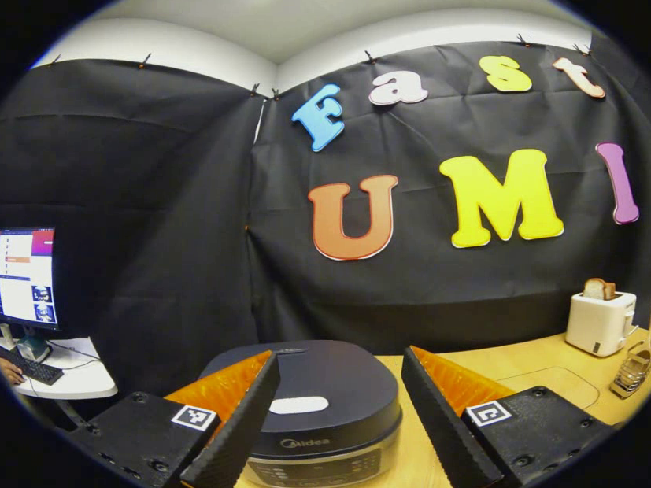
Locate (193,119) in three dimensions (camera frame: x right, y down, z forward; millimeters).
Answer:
(-548, -573, 791)

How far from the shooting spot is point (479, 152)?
1.820ft

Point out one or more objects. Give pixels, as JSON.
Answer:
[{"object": "wire chopstick holder", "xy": [633, 362]}, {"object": "clear mat", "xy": [550, 383]}, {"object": "dark rice cooker", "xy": [314, 423]}, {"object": "white toaster", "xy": [597, 320]}, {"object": "monitor", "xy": [16, 275]}]

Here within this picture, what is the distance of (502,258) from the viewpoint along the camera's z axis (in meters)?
0.524

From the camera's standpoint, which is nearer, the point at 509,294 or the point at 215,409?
the point at 215,409

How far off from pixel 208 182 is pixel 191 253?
1.047 feet

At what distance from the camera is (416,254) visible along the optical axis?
65.1 cm

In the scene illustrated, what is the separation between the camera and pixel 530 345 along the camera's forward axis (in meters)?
0.451

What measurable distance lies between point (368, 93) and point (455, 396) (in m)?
1.048

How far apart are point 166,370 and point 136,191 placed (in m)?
0.703

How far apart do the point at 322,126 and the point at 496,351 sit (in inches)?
42.02

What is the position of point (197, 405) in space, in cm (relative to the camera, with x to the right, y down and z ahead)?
(-5.7, 7.7, 7.4)

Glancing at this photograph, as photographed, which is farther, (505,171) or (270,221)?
(270,221)

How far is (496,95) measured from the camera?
0.506 meters

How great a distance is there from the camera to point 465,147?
0.580 m

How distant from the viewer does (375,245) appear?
718 millimetres

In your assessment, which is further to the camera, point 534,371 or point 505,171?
point 505,171

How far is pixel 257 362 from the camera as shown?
0.429 ft
